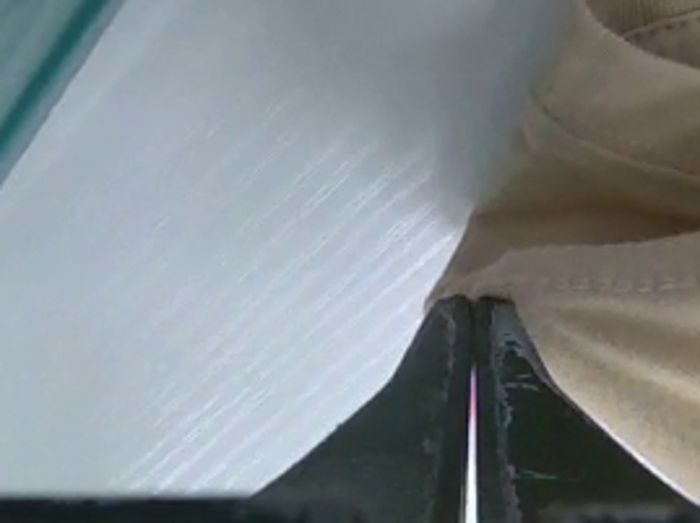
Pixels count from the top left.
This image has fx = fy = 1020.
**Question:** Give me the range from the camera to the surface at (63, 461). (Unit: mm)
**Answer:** 225

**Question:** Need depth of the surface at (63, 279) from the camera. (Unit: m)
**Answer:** 0.206

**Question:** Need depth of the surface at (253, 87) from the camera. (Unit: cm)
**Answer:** 18.1

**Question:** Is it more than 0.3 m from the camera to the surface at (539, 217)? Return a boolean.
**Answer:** False

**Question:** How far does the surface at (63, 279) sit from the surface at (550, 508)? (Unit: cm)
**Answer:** 14.7

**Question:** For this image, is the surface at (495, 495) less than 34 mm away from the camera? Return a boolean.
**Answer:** False

